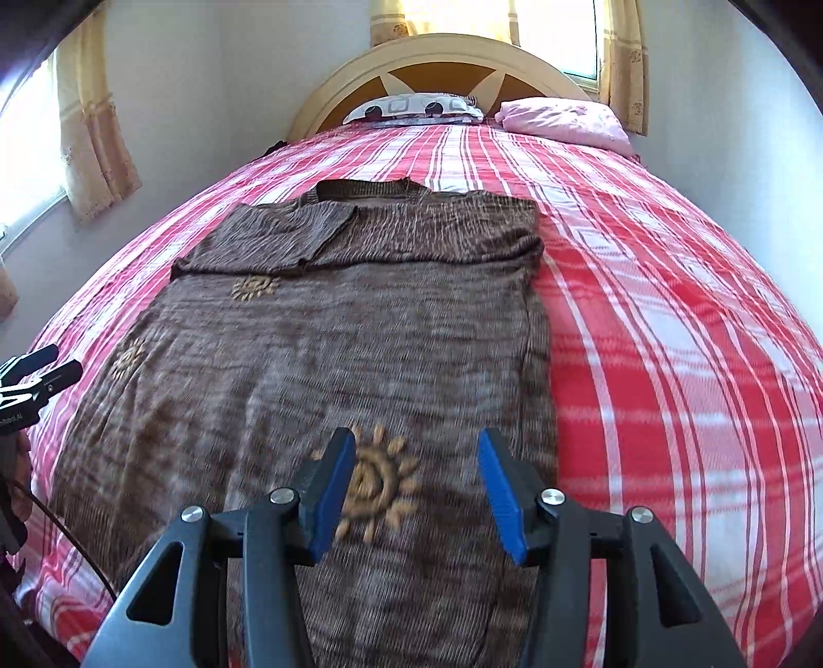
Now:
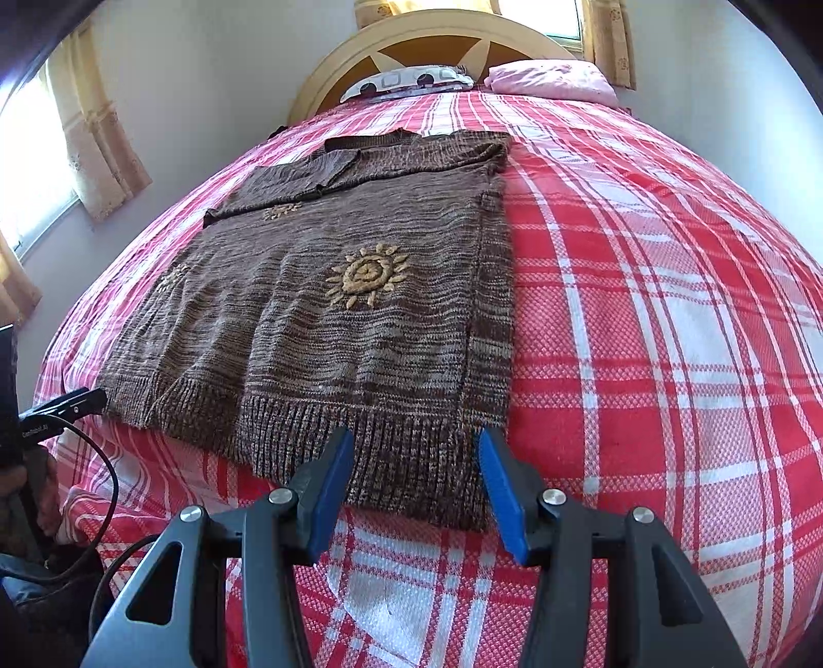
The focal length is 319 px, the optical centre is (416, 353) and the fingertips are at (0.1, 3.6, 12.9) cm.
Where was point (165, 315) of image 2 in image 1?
[117, 427]
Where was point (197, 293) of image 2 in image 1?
[149, 416]
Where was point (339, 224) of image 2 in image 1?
[322, 354]
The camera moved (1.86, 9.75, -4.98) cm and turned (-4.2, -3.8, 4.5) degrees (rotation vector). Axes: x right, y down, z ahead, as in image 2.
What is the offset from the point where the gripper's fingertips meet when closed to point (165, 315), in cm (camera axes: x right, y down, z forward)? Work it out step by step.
In image 1: (117, 427)
Lens distortion: too large to triangulate
Estimated depth ~ 22.5 cm
Right of the camera ~ -23.2 cm
Down from the camera ~ -3.5 cm
From the fingertips = (right, down, depth) - fingertips = (-23.2, -3.5, 22.5) - (0.1, 3.6, 12.9) = (-23.3, -7.1, 9.6) cm
Between the fingers? no
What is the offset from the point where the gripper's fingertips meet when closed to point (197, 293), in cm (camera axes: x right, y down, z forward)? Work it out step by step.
In image 1: (149, 416)
Lens distortion: too large to triangulate
Estimated depth ~ 22.1 cm
Right of the camera ~ -18.7 cm
Down from the camera ~ -5.1 cm
From the fingertips = (right, down, depth) - fingertips = (-18.7, -5.1, 22.1) - (0.1, 3.6, 12.9) = (-18.8, -8.7, 9.2) cm
Between the fingers? no
